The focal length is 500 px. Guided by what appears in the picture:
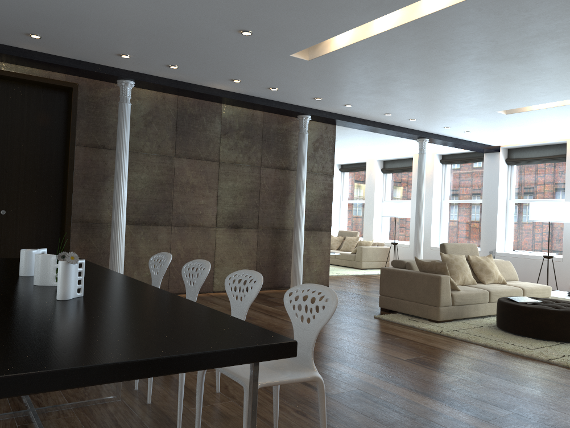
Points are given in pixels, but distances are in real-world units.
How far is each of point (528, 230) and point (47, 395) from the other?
10307 millimetres

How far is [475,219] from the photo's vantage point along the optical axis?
1198 cm

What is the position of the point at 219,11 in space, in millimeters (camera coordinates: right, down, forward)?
(-581, -1807, 4490)

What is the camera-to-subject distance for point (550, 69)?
5.69m

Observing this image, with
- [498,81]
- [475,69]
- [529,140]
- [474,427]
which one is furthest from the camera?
[529,140]

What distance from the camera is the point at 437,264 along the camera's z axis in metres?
6.17

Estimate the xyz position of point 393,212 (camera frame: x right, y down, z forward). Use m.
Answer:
(2.60, -0.05, 12.11)

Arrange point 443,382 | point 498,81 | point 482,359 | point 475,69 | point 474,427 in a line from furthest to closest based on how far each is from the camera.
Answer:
point 498,81 > point 475,69 > point 482,359 > point 443,382 > point 474,427

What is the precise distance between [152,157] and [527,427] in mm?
5680

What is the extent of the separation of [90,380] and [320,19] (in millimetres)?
3963

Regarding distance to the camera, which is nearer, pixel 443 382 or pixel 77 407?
pixel 77 407

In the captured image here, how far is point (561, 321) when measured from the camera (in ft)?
17.3

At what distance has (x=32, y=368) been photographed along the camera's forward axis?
1.37m

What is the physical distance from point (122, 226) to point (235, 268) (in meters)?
2.02

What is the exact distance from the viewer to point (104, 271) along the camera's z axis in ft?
12.1

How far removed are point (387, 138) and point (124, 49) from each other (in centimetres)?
644

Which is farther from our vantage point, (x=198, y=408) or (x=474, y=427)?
(x=474, y=427)

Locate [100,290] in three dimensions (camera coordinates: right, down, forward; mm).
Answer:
(-1011, 420, 2770)

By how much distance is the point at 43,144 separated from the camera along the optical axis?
6.55 meters

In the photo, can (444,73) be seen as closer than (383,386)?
No

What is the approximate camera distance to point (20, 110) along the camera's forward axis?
6.39 m

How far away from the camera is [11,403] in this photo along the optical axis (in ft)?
9.85

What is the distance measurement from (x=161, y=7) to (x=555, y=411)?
4.39 meters
